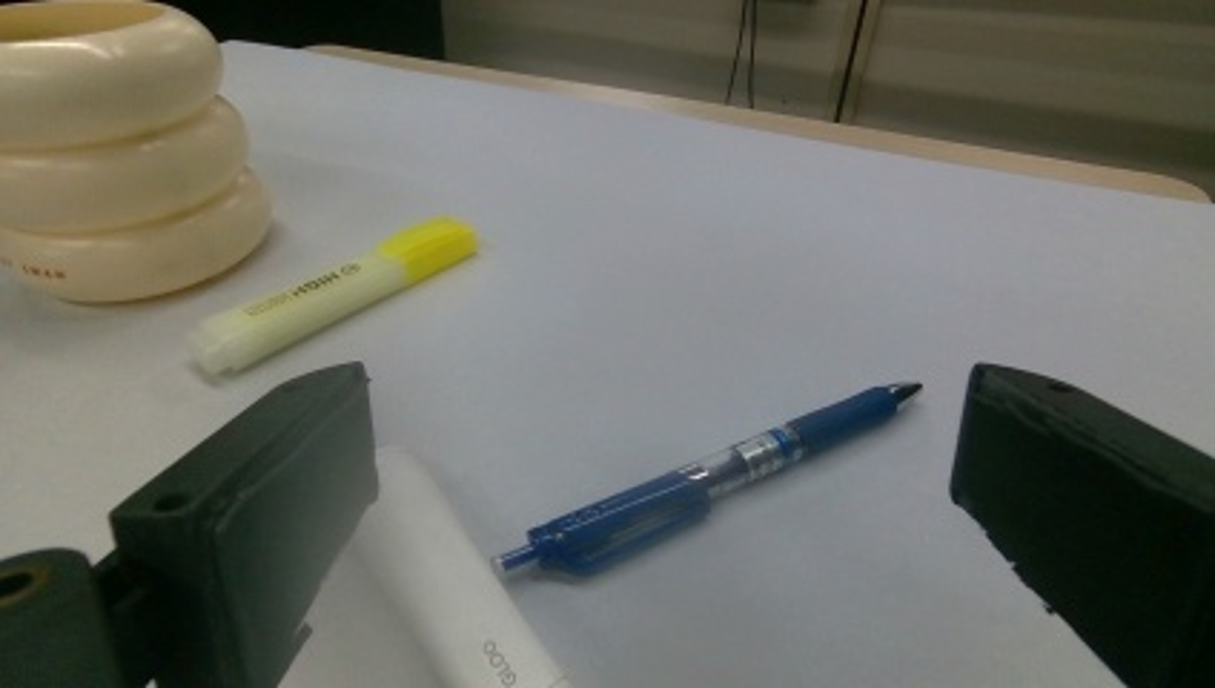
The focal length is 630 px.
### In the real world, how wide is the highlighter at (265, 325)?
2.0 centimeters

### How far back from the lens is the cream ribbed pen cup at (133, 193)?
23.0 centimeters

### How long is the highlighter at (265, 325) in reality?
12.2 centimeters

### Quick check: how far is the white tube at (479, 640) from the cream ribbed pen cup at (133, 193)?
21.3 centimeters

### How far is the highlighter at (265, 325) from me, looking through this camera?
22.5 centimeters

